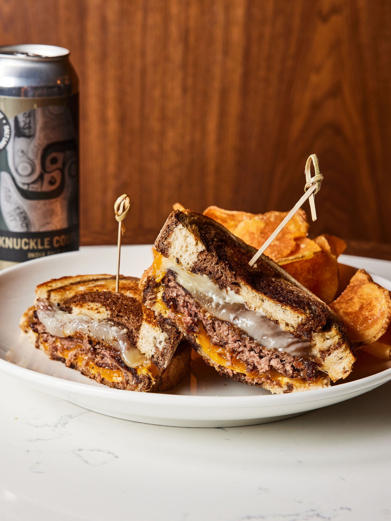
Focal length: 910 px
* **the grilled sandwich half near (244, 308) depth:** 51.1 centimetres.
* **the bamboo cocktail pick near (308, 193) camera distance:** 50.0 centimetres.
* **camera-to-beef patty near (232, 335) distance:** 50.9 centimetres.
* **the grilled sandwich half near (244, 308) end-to-end length:** 12.8 centimetres.
